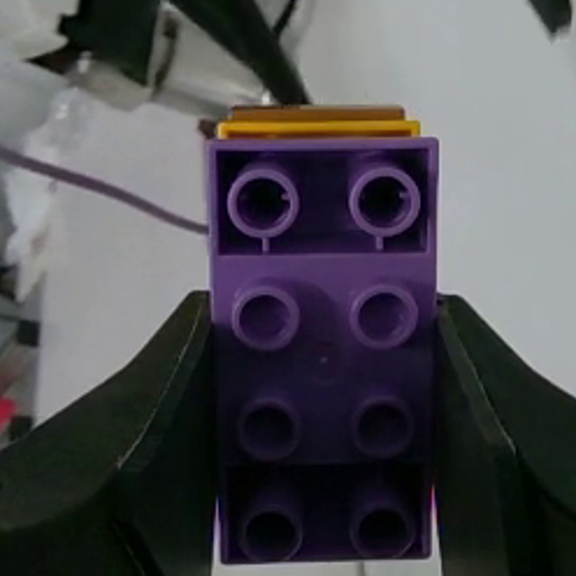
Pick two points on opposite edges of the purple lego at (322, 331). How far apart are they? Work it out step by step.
Physical size ≈ 6.1 cm
Endpoints: (322, 140), (322, 560)
Size in pixels = 560 − 140 = 420 px
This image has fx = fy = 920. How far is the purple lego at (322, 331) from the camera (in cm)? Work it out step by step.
Depth = focal length × physical size / size in pixels = 920 × 6.1 / 420 = 13.4 cm
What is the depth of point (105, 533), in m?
0.068
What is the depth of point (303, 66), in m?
0.630
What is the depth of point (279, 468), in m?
0.130
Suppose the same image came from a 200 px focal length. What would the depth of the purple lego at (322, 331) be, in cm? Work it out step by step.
Depth = focal length × physical size / size in pixels = 200 × 6.1 / 420 = 2.9 cm
